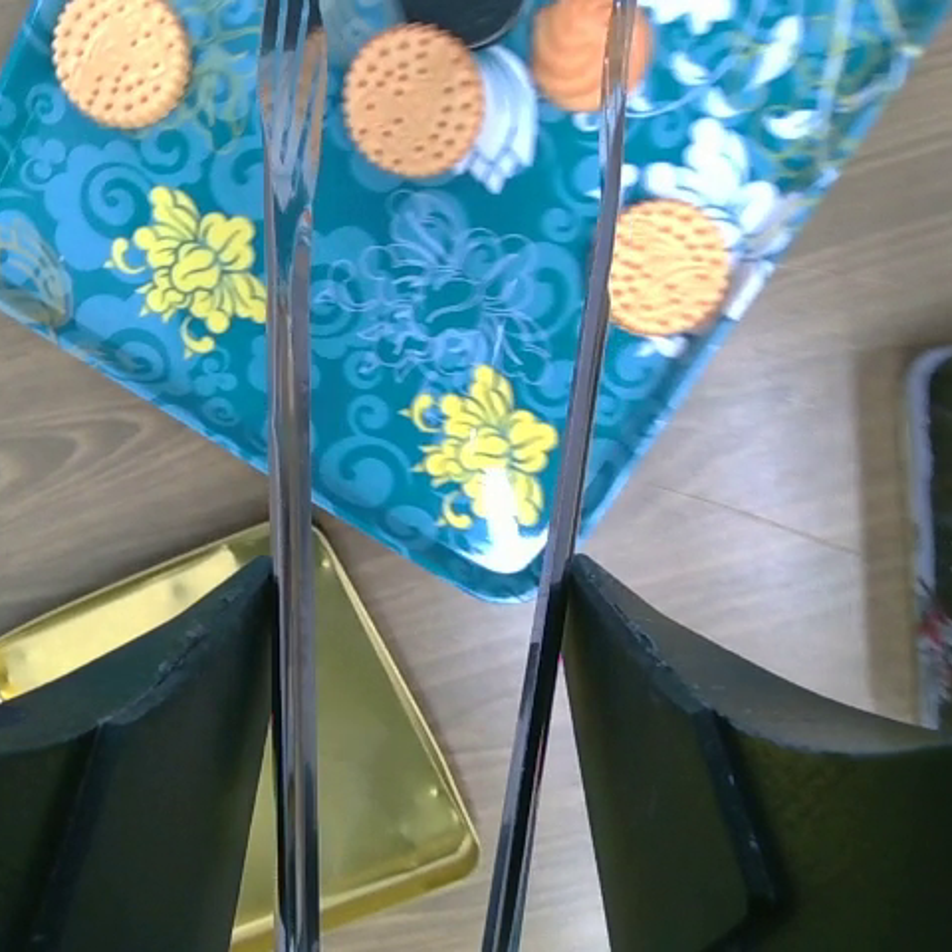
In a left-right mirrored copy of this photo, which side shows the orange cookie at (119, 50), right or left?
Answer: Right
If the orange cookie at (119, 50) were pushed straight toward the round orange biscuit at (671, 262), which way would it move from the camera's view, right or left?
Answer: Right
